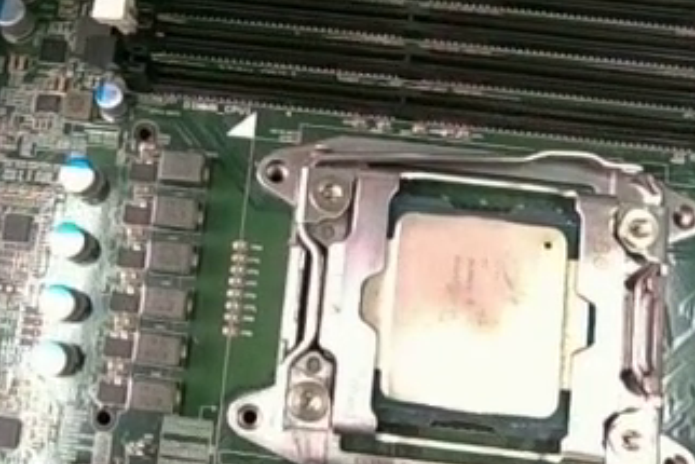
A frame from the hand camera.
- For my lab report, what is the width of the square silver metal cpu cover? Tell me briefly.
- Around 4.0 centimeters across.
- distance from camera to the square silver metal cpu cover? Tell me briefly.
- 18.6 centimeters or so.
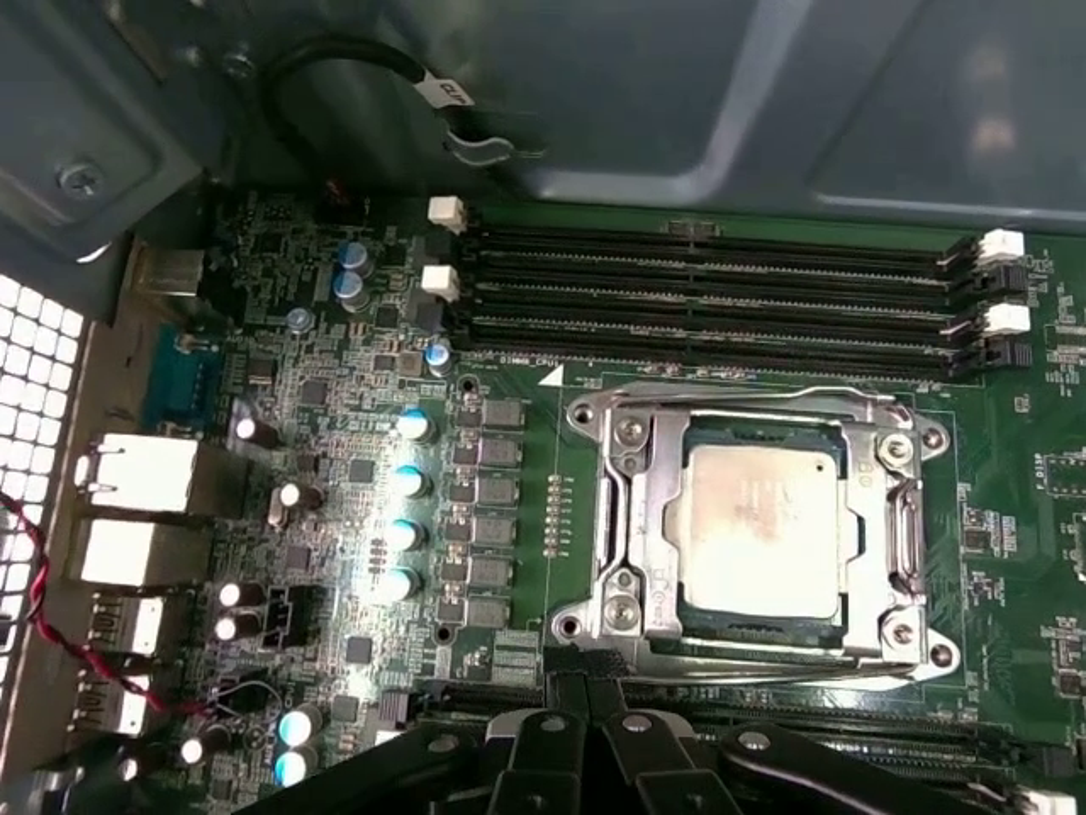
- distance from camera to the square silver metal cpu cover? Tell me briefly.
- 16.9 centimeters or so.
